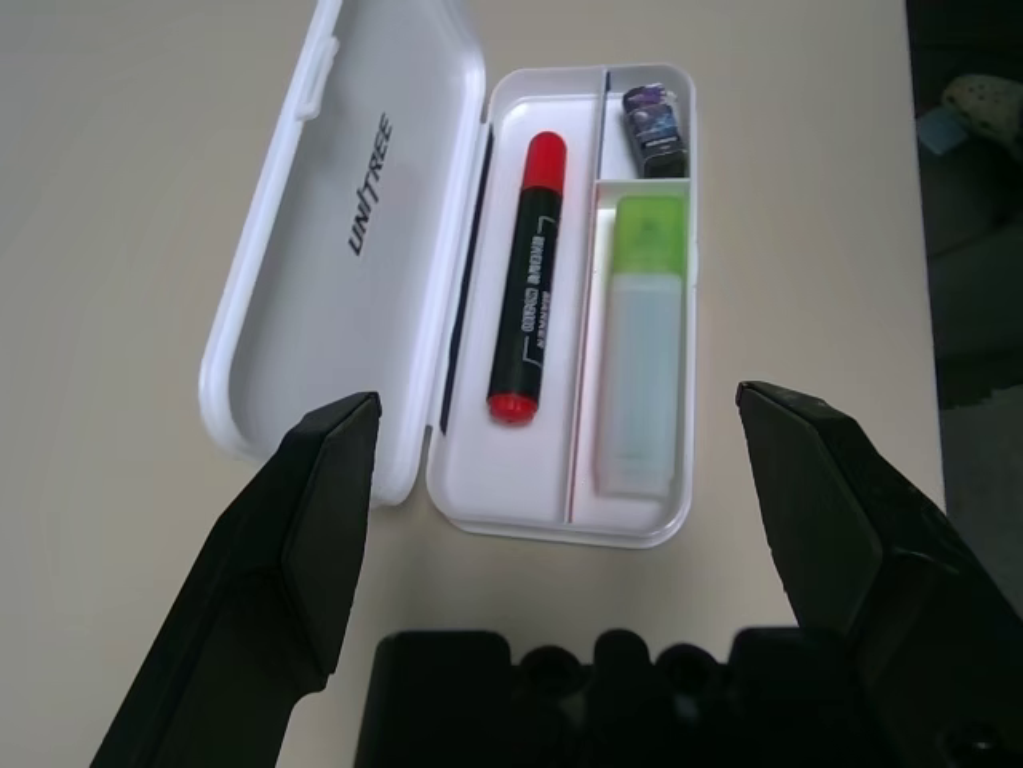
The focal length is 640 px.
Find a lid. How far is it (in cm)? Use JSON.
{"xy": [648, 223], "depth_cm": 23.5}
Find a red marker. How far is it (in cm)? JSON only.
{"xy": [513, 399], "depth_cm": 21.9}
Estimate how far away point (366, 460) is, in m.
0.119
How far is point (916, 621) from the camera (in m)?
0.075
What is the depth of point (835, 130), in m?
0.256
